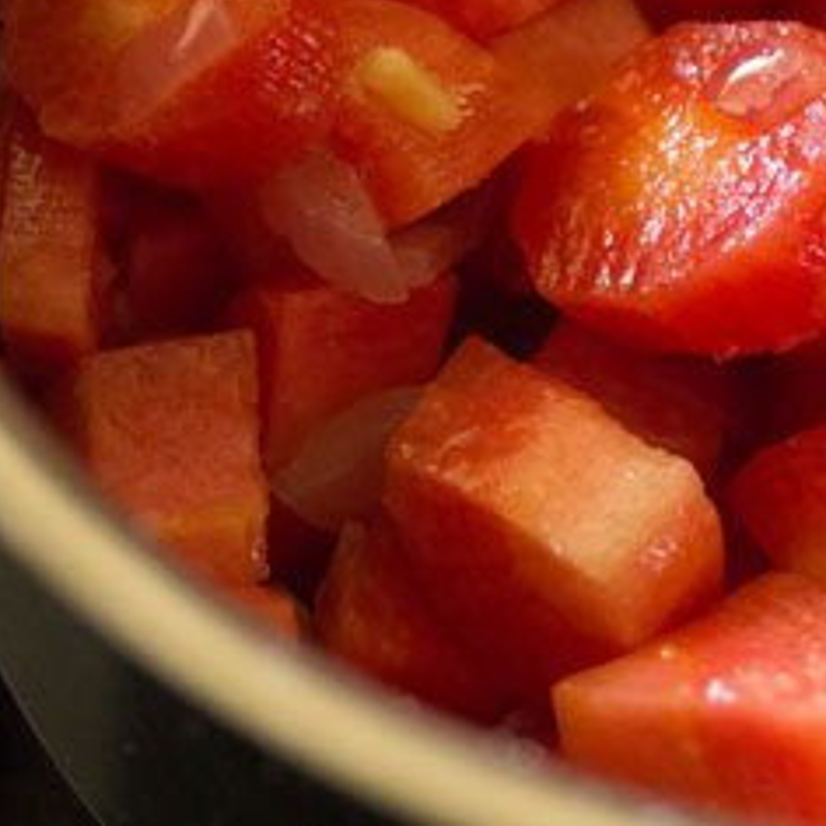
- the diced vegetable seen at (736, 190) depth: 28 centimeters.
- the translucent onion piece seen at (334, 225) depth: 28 centimeters.
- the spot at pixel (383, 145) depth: 28 centimeters.
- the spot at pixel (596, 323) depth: 28 centimeters.
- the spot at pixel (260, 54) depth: 28 centimeters.
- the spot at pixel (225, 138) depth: 28 centimeters.
